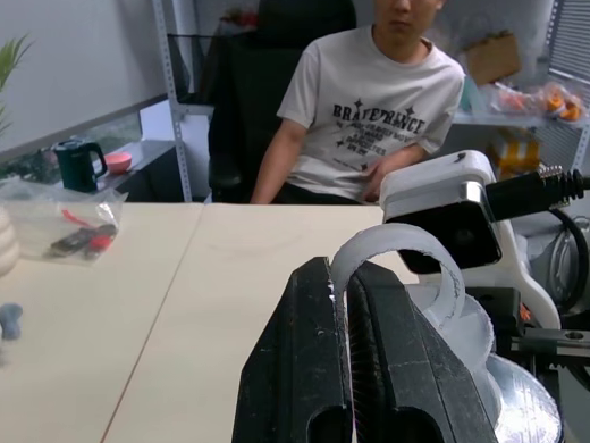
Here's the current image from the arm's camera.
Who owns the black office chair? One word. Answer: Unknown
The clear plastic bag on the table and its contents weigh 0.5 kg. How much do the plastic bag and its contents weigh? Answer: The bag and its contents weigh 0.5 kg.
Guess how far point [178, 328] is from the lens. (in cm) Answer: Around 46.2 centimeters
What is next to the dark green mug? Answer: A pink bowl
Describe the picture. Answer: A black gripper holds a whitish, translucent ring-shaped item over a pale table, with a person in a white printed T-shirt sitting on the far side and shelves behind.
